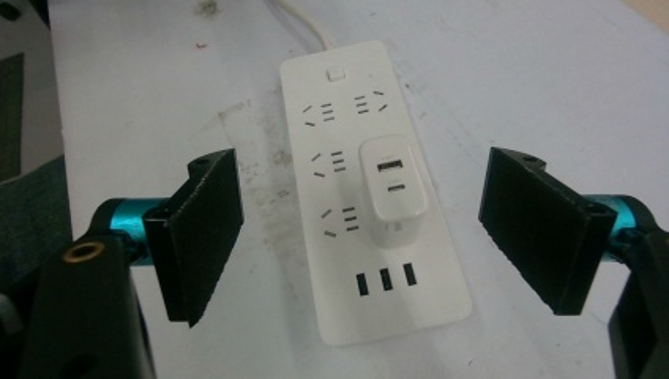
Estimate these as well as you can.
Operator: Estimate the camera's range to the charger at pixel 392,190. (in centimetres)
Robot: approximately 16.6 cm
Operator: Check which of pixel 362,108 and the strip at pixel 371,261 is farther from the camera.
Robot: pixel 362,108
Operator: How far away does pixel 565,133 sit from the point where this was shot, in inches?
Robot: approximately 10.0 in
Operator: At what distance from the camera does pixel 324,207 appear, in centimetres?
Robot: approximately 22.0 cm
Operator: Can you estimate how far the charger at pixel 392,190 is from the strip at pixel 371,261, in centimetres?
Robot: approximately 5.5 cm
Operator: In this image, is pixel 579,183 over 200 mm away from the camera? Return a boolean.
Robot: true
